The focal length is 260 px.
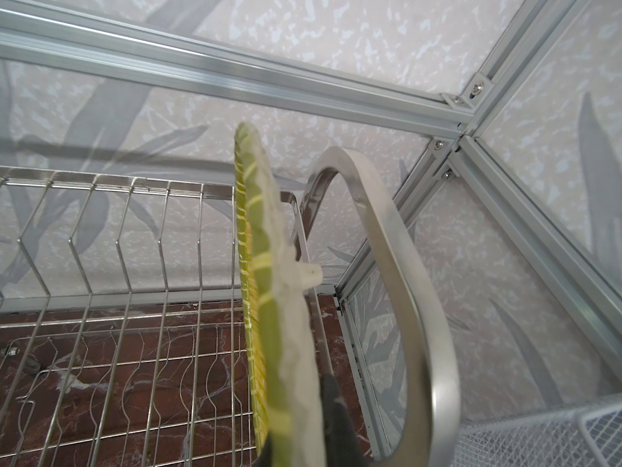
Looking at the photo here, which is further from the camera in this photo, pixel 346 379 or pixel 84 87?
pixel 346 379

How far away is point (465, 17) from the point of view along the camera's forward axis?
9.80 inches

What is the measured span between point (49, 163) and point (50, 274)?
0.212m

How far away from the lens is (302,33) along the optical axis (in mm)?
237

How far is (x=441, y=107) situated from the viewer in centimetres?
28.2

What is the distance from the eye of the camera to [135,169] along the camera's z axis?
30.7 centimetres

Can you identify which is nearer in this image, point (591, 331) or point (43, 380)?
point (591, 331)

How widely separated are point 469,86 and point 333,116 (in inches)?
6.33

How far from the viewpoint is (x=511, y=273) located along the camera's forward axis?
0.283 metres

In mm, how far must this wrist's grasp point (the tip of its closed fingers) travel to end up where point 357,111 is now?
240

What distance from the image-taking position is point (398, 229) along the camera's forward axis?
0.107 meters

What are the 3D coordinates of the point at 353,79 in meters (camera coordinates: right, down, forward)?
(0.042, -0.141, 0.259)

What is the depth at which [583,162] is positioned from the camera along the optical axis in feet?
0.755

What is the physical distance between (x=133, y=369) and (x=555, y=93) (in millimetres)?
607

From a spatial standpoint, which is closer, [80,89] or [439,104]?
[80,89]

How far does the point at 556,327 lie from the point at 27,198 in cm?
57.9

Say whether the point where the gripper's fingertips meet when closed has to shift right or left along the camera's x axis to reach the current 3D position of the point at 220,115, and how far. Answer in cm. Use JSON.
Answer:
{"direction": "left", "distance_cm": 9.6}

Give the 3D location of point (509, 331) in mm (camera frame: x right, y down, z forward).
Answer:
(215, 99, 286)

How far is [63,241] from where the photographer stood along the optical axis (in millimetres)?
362

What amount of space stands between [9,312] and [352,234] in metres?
0.554

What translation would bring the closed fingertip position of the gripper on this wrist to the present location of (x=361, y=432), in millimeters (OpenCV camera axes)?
(83, 253, 333)

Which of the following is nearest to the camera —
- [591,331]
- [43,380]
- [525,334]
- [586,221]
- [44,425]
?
[591,331]

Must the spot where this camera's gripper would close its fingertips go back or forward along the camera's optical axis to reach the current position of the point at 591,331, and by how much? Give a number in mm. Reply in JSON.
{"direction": "forward", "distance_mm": 107}

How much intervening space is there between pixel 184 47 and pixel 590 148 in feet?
1.137

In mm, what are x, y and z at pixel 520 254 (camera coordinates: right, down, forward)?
(218, 20, 274)

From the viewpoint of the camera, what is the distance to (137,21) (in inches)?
8.20

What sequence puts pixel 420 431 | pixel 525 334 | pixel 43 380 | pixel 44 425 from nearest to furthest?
1. pixel 420 431
2. pixel 525 334
3. pixel 44 425
4. pixel 43 380
